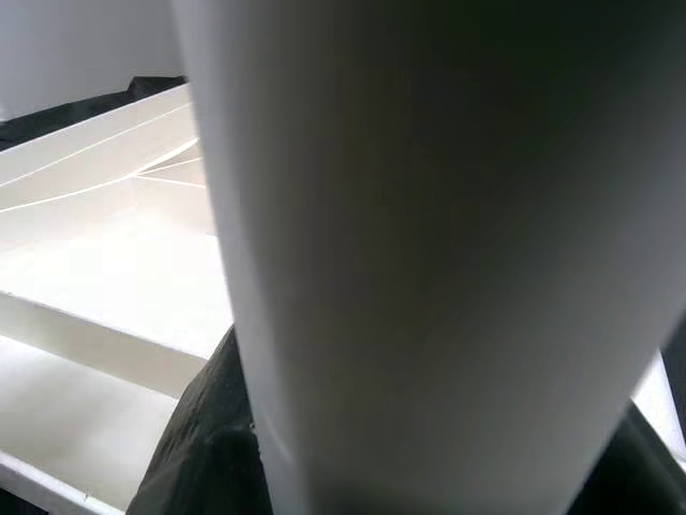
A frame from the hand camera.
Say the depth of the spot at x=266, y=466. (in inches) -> 3in
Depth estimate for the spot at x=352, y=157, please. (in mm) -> 46mm
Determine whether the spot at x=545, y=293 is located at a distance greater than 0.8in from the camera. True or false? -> true
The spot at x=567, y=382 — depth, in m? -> 0.06m
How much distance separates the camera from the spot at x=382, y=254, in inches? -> 2in
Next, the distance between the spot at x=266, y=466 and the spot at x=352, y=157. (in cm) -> 5cm
